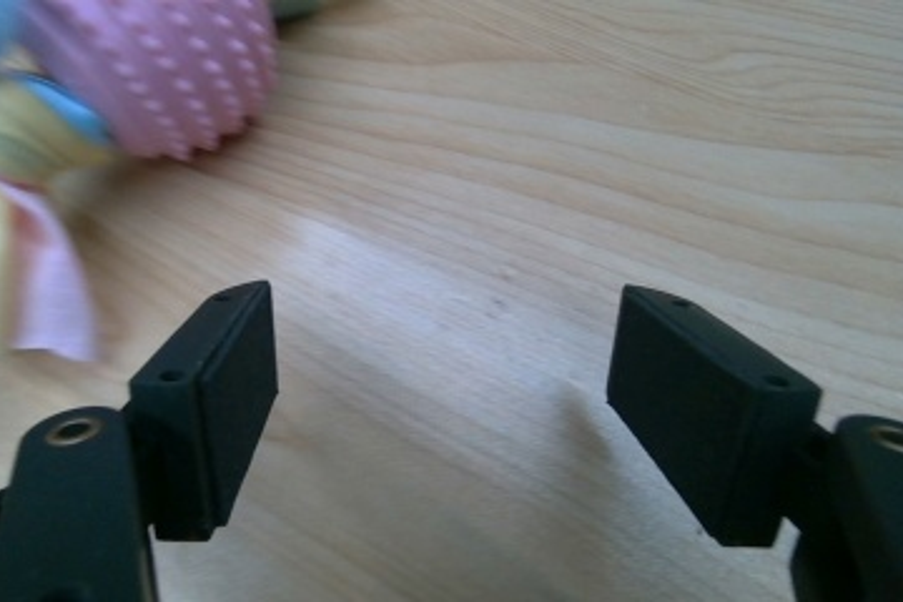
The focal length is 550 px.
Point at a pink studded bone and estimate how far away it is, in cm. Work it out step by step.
Position in the image: (164, 61)
Edges: (58, 80), (272, 80)
Size in the image = 272 - 58 = 214 px
Real size ≈ 4.6 cm
Distance = focal length * real size / size in the image = 550 * 4.6 / 214 = 11.8 cm
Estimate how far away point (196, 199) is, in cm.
14.3
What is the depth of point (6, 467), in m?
0.113
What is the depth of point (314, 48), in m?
0.168
